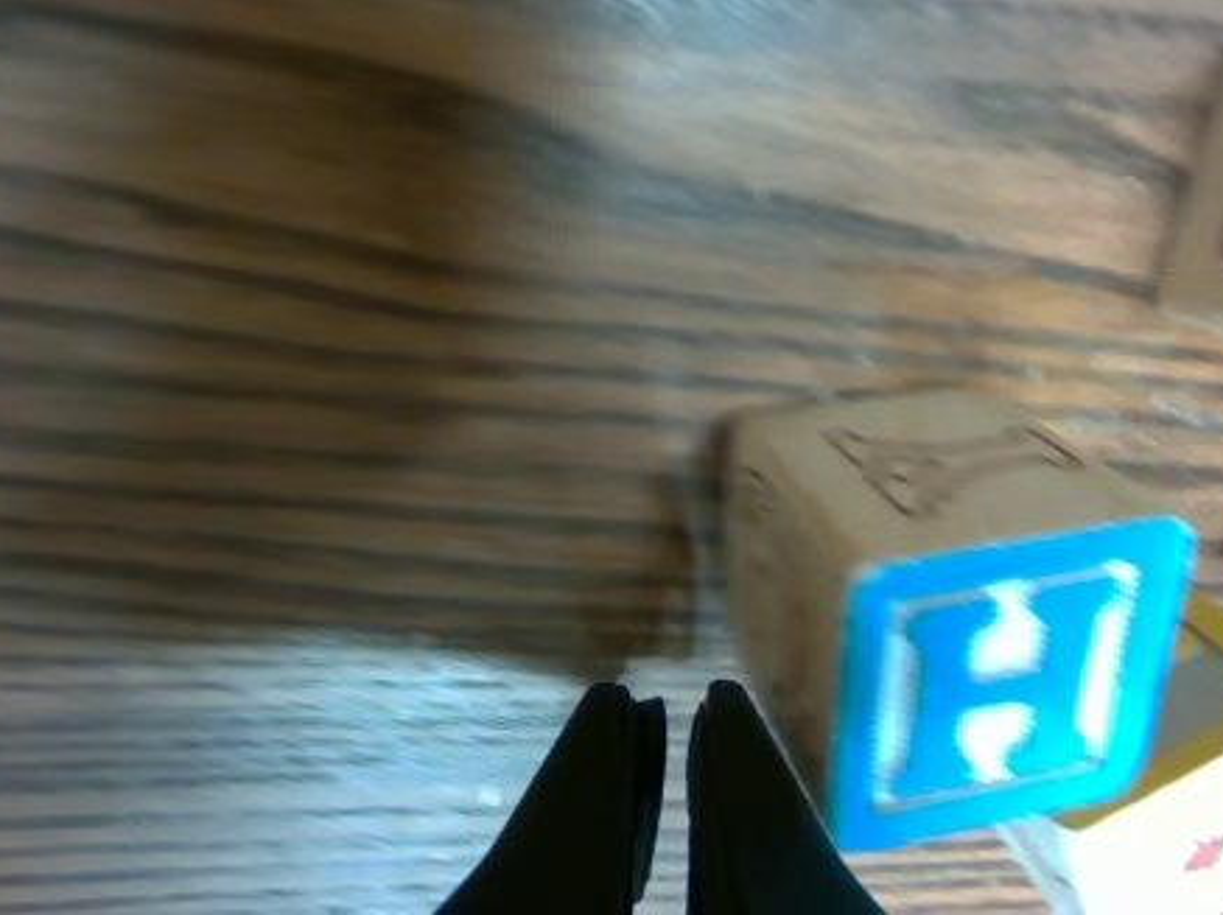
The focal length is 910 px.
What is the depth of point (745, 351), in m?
0.09
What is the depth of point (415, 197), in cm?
8.1
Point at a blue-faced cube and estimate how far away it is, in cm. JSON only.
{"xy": [958, 569], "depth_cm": 7.2}
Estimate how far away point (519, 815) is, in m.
0.07
